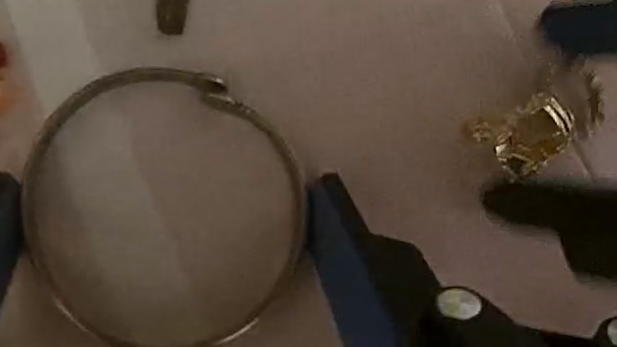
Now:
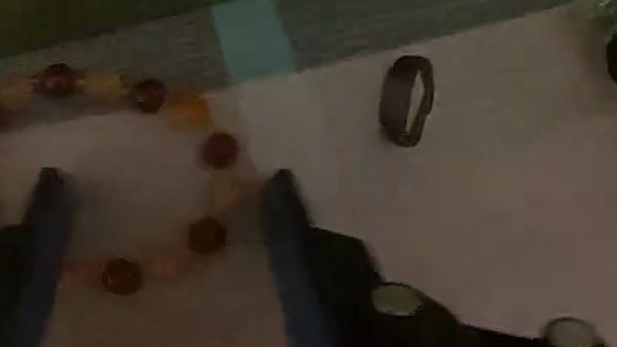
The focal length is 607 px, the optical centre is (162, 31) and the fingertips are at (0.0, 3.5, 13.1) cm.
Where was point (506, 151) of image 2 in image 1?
[297, 34]
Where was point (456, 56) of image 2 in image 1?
out of view
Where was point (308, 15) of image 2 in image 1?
out of view
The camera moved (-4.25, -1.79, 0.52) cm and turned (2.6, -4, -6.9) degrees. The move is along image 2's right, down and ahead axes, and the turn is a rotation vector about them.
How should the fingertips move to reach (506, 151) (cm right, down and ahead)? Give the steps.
Same point in image 1: (297, 34)
Lens distortion: too large to triangulate
Depth ≈ 12.7 cm
Right of the camera ≈ 8.3 cm
Down from the camera ≈ 2.9 cm
Offset = (right, down, depth) - fingertips = (8.3, 2.9, 12.7) - (0.0, 3.5, 13.1) = (8.3, -0.6, -0.4) cm
Is that point where the fingertips would close? no
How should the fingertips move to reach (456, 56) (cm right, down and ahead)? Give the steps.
Same point in image 1: out of view, so can't triangulate
Depth ≈ 13.7 cm
Right of the camera ≈ 7.3 cm
Down from the camera ≈ 0.6 cm
Offset = (right, down, depth) - fingertips = (7.3, 0.6, 13.7) - (0.0, 3.5, 13.1) = (7.3, -2.9, 0.6) cm
Is that point where the fingertips would close? no
